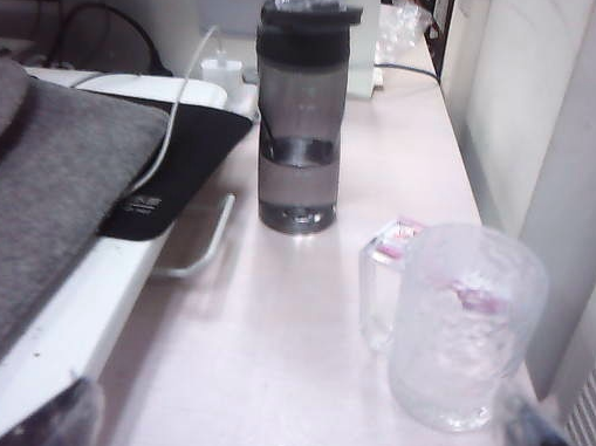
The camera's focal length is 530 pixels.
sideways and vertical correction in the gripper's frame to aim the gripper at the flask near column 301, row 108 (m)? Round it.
left: 0.03, then down: 0.06
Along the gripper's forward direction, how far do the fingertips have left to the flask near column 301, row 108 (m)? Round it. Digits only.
0.32
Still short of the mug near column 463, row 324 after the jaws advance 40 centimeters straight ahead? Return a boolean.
False
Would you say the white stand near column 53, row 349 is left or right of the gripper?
left
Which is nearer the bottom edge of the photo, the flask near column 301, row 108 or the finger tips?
The finger tips
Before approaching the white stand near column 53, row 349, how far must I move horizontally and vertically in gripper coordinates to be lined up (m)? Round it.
left: 0.14, then down: 0.12
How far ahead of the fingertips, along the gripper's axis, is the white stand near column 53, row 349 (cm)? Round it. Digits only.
13
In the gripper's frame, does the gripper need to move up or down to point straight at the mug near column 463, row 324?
down
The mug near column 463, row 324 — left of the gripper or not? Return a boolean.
False
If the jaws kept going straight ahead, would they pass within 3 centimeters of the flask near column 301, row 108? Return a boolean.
False
